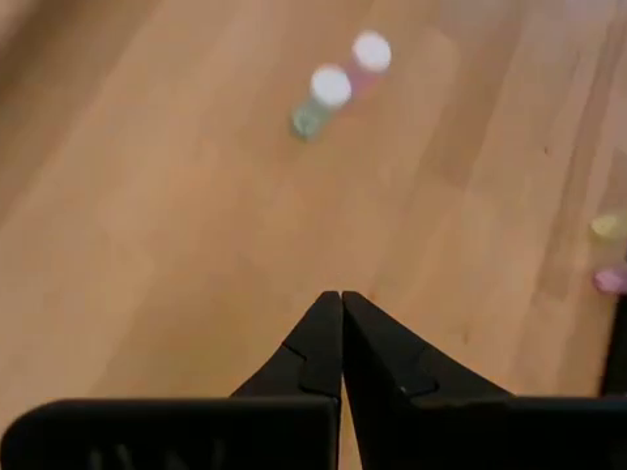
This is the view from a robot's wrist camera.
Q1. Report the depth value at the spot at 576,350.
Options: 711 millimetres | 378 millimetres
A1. 378 millimetres

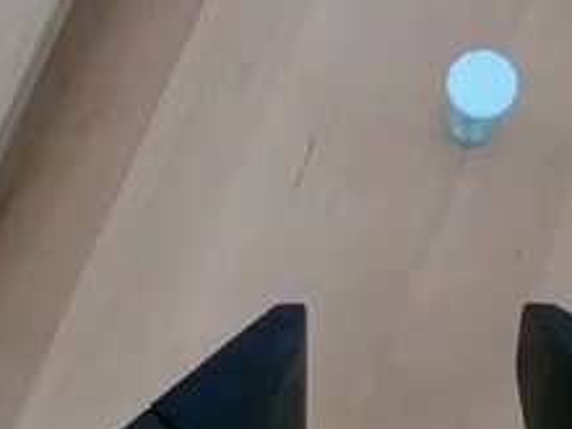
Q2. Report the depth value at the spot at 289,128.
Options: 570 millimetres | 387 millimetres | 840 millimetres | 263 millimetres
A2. 387 millimetres

